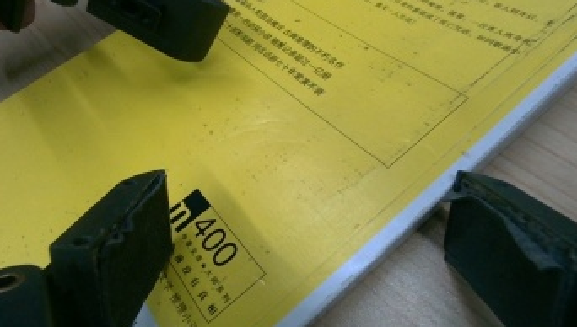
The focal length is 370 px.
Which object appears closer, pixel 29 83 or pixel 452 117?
pixel 452 117

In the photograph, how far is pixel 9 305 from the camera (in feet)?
0.169

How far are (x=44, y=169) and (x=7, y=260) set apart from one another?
43 millimetres

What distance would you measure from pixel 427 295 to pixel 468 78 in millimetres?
79

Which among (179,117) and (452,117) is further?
(179,117)

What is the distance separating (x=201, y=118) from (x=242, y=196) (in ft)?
0.138

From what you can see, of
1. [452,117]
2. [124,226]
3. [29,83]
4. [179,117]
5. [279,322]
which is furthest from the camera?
[29,83]

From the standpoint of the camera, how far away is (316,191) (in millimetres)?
123

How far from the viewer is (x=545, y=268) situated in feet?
0.211

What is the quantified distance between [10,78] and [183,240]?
0.537ft

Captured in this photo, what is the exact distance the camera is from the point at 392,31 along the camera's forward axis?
6.05 inches

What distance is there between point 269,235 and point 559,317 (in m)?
0.075

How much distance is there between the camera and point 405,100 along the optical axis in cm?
13.5

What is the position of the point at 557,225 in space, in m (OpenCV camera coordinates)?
(0.049, 0.011, 0.067)

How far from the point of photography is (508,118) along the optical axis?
12.2cm

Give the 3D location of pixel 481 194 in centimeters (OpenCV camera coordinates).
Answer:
(4.3, 0.7, 8.3)

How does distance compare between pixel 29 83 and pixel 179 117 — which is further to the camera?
pixel 29 83

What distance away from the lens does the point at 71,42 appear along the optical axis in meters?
0.203

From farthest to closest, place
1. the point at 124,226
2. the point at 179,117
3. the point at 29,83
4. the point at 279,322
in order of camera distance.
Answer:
the point at 29,83
the point at 179,117
the point at 279,322
the point at 124,226

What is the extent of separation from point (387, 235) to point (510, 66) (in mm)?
78

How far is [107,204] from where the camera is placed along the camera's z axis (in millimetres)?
73

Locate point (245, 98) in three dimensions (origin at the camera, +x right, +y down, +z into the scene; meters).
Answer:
(-0.018, -0.027, 0.151)

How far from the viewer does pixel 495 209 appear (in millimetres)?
77
